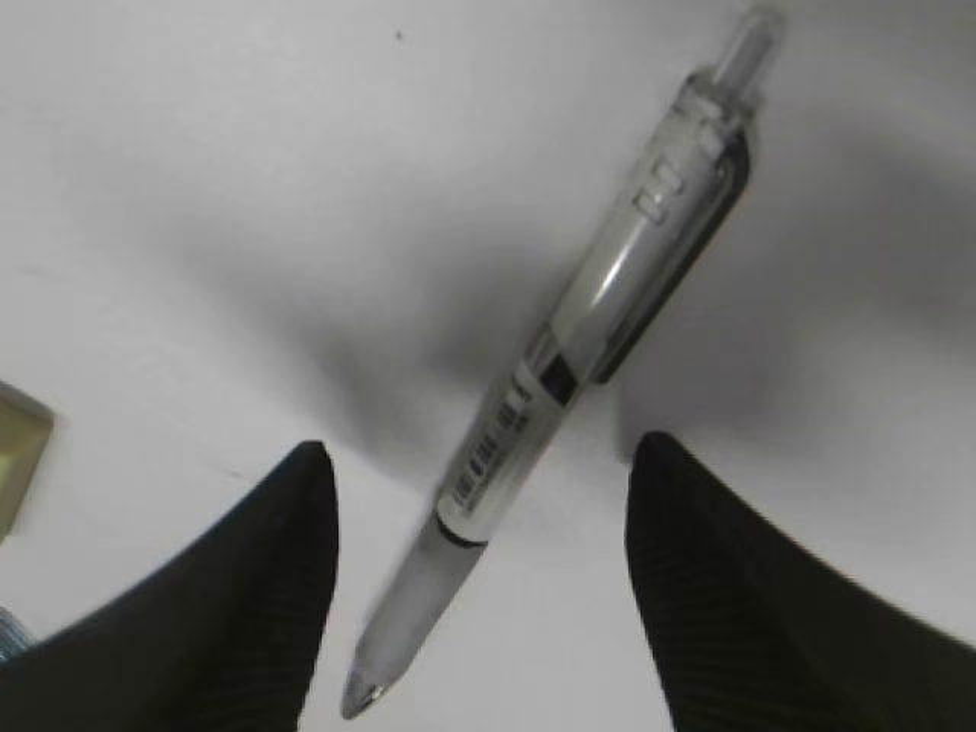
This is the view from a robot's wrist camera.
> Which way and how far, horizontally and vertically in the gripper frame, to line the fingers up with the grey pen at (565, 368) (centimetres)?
Shift 1.3 centimetres right and 2.0 centimetres up.
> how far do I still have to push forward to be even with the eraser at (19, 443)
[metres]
Still 0.016 metres.
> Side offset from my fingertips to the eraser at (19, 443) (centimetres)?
I'd say 8.1 centimetres left.
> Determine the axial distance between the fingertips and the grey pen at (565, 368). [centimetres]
About 0.5 centimetres along the axis.
